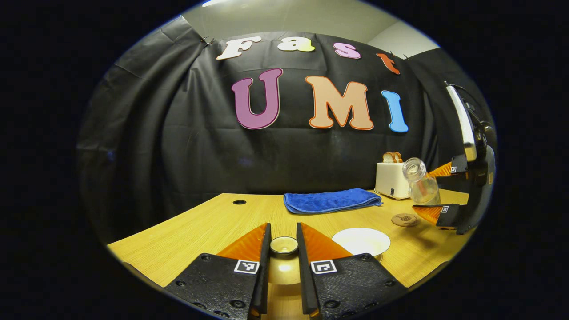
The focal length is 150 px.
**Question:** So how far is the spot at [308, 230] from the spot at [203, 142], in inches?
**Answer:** 25.0 in

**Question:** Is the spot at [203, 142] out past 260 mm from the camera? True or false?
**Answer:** true

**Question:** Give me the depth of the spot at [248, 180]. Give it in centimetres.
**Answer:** 63.6 cm

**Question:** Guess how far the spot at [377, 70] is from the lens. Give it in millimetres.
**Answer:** 559 mm

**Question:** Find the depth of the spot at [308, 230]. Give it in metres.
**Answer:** 0.131 m

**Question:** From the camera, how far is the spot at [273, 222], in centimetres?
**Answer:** 33.8 cm

